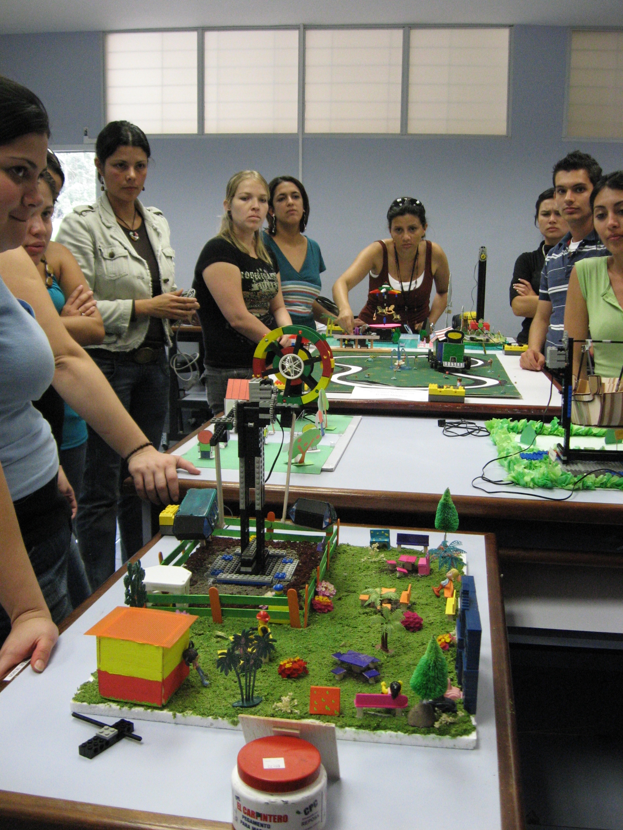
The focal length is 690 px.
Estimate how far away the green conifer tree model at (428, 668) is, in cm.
83.9
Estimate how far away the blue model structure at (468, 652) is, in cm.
86.7
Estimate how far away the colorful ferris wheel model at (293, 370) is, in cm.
141.4
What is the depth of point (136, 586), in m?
1.068
